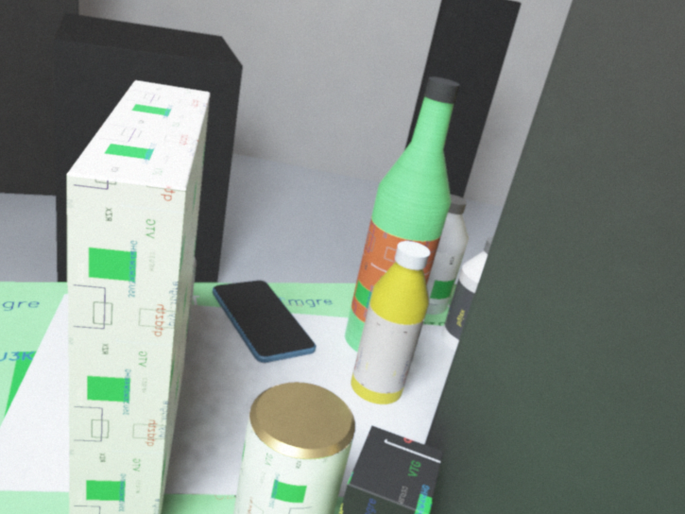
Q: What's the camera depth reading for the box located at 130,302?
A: 34.4 centimetres
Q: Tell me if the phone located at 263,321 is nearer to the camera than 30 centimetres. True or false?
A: False
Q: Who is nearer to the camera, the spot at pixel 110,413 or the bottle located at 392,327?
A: The spot at pixel 110,413
